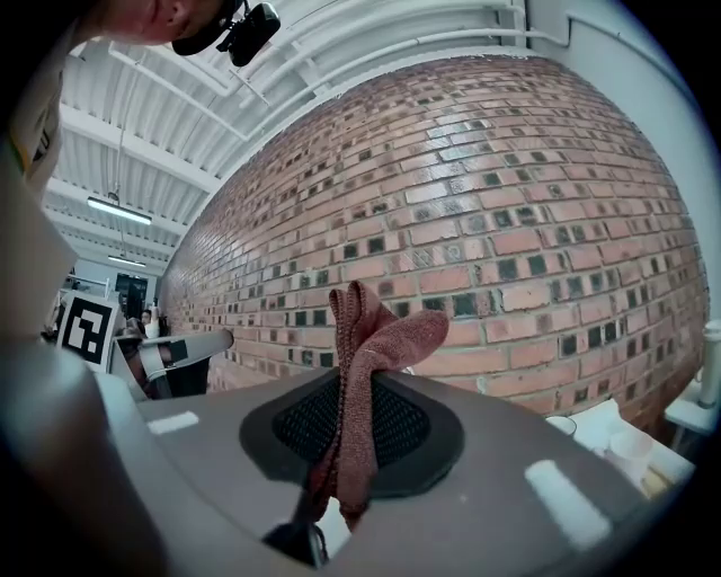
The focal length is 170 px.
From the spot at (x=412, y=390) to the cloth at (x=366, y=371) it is 32 millimeters.
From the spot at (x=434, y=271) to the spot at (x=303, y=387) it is 368 millimeters.
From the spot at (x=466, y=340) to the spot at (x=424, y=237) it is 259 millimeters.
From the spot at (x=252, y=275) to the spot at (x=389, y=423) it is 801 millimeters.
